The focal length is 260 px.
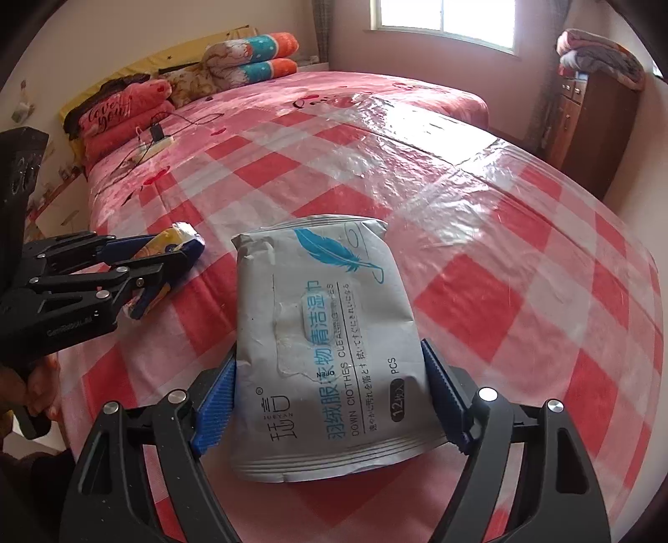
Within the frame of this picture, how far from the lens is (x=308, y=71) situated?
6.178 ft

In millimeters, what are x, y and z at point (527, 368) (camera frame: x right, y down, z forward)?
(106, 51, 107)

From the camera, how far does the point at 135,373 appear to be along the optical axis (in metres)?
0.118

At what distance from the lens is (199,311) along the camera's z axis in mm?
145

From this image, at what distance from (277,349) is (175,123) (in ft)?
4.552

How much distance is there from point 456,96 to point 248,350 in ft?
4.267

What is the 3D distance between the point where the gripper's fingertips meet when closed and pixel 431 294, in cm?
6.1

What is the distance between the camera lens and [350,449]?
0.078m

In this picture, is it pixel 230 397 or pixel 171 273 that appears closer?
pixel 230 397

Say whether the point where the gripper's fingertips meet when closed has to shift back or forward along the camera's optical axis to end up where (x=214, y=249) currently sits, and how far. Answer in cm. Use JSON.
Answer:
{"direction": "forward", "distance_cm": 4.7}

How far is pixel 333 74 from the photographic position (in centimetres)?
132.1

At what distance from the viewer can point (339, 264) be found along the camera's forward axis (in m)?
0.119

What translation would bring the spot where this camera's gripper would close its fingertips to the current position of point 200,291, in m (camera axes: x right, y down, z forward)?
(-0.092, -0.027, 0.025)

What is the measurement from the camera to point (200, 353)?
0.419ft

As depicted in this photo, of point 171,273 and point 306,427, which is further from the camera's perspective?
point 171,273

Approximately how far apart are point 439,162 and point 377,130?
101 millimetres

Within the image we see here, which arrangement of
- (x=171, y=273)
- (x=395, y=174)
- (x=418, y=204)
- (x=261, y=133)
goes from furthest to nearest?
(x=261, y=133), (x=395, y=174), (x=418, y=204), (x=171, y=273)

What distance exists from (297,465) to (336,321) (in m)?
0.060

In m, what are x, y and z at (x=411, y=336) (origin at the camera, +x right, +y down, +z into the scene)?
(0.031, 0.025, 0.101)

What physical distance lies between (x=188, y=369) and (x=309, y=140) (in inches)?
10.68

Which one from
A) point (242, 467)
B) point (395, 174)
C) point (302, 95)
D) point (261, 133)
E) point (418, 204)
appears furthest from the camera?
point (302, 95)

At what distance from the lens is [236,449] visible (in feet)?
0.252

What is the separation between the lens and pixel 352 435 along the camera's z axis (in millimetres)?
80

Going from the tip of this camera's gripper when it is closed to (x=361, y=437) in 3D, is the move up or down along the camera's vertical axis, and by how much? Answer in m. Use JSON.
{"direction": "down", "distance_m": 0.022}

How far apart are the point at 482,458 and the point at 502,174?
10.80 inches

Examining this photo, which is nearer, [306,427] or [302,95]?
[306,427]

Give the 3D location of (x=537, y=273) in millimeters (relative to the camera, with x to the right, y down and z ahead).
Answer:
(144, -2, 143)
